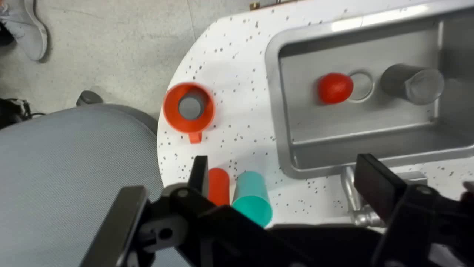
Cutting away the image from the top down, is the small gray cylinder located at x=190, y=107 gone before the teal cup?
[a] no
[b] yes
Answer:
b
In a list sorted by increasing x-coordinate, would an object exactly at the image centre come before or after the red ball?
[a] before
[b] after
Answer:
a
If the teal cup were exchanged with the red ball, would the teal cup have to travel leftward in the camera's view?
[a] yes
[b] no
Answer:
b
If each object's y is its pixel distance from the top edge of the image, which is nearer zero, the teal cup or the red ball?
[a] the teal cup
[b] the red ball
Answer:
b
